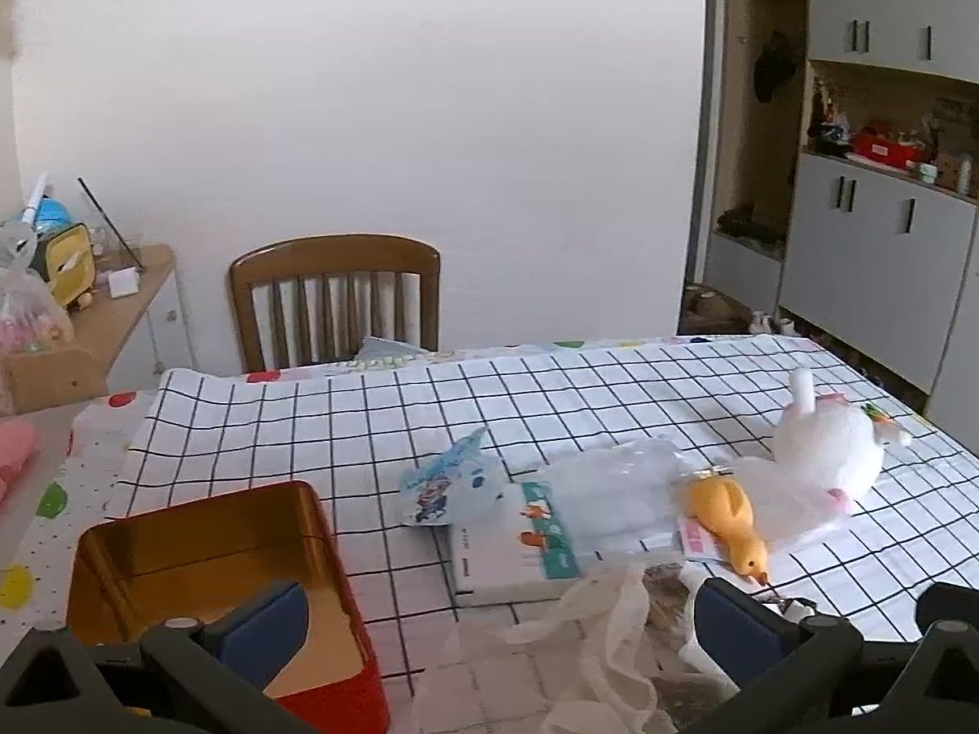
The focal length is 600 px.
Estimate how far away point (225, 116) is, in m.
1.00
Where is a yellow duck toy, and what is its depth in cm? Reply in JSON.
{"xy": [726, 524], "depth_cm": 43.6}
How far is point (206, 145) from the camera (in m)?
1.02
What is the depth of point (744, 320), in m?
2.86
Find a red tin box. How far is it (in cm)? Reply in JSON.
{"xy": [336, 697], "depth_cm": 26.8}
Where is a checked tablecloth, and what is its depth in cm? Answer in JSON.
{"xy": [589, 388], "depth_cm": 66.4}
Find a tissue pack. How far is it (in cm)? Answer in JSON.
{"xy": [509, 552], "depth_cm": 40.7}
